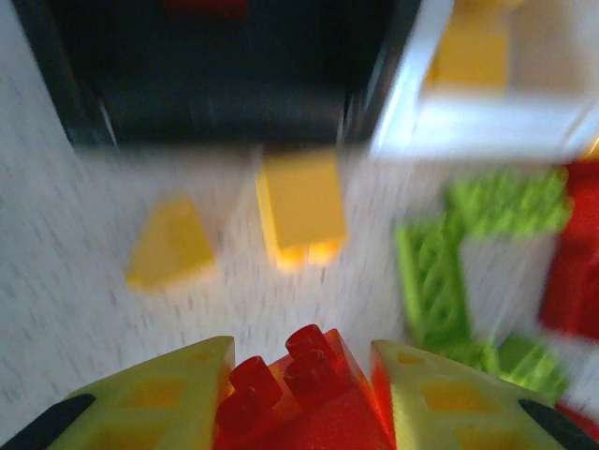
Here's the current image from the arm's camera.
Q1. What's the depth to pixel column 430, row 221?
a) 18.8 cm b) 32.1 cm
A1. a

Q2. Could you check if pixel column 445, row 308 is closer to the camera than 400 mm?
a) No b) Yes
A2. b

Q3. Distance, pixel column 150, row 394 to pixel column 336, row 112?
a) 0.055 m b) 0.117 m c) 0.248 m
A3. b

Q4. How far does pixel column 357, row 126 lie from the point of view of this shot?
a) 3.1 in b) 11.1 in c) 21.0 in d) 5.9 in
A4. d

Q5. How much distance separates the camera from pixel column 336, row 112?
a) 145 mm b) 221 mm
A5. a

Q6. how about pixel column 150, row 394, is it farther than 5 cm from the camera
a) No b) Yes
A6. b

